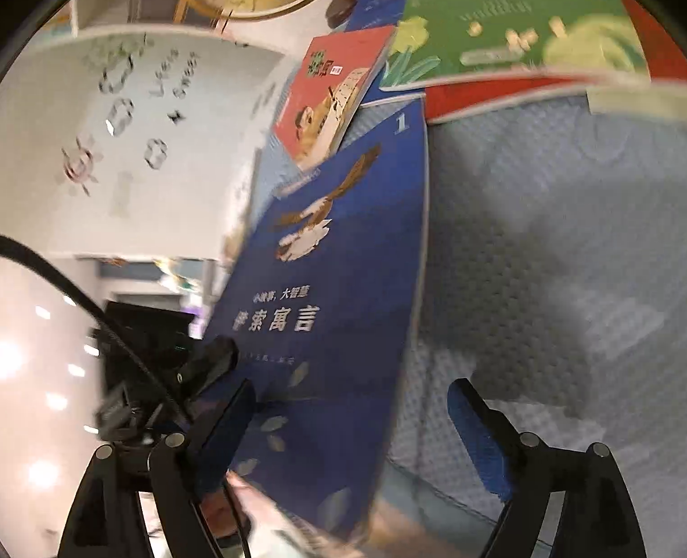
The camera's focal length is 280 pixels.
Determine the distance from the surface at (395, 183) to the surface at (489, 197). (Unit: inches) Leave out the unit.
2.1
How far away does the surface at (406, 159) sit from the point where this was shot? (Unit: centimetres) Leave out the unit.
14.3
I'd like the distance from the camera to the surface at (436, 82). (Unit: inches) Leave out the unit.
5.1
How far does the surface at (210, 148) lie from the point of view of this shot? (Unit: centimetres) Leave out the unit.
143.0
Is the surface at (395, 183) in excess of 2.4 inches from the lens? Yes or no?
Yes.
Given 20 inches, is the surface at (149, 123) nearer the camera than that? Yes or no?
No.
